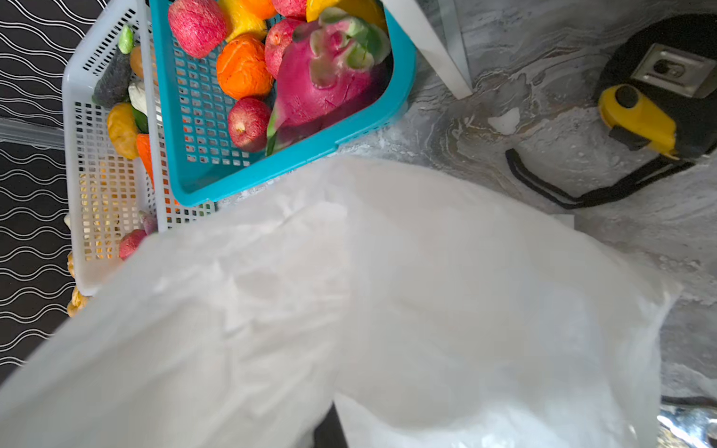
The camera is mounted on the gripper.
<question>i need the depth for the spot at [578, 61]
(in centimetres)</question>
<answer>24.6</answer>
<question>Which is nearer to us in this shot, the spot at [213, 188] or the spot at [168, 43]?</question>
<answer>spot at [213, 188]</answer>
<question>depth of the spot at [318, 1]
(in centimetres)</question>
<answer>26.8</answer>
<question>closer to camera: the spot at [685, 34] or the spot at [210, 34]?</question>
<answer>spot at [685, 34]</answer>
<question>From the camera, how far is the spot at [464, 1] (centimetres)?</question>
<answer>27.8</answer>
